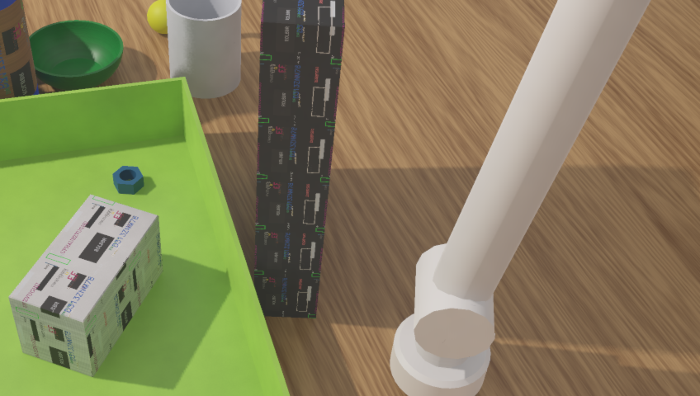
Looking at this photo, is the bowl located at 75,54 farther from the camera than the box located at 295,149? yes
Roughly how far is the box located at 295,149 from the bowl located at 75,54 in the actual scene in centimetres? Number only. 47.3
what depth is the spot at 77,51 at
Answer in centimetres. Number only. 105.8
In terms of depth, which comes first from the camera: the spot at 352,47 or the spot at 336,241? spot at 336,241
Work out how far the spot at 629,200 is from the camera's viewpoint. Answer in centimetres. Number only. 97.4
